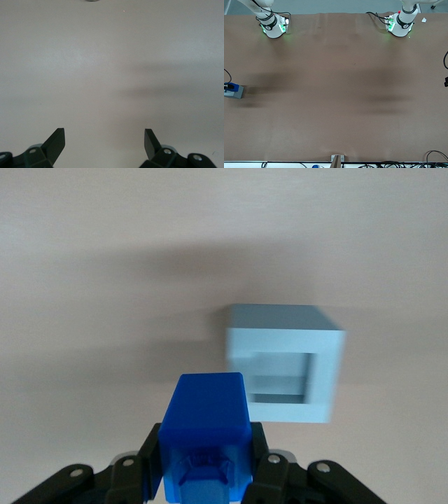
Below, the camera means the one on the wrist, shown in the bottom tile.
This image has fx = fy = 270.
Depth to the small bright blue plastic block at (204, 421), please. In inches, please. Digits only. 5.4
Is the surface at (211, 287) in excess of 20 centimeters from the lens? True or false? True.
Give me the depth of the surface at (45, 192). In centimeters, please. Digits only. 25.7
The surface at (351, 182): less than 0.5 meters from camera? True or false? True.
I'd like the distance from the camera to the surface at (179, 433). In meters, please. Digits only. 0.131
